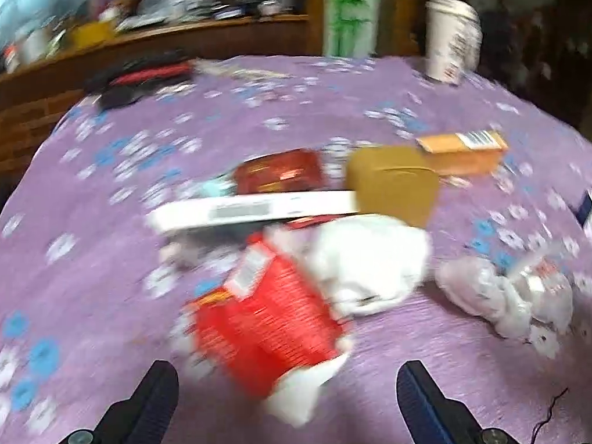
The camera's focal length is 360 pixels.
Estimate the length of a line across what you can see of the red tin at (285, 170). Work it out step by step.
Physical size: about 6.6 cm
Edge pixels: (232, 174), (322, 168)
Apparent size = sqrt((322 - 232)^2 + (174 - 168)^2) = 90 px
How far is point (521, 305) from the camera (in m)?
0.180
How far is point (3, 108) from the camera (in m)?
0.663
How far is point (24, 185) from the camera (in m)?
0.314
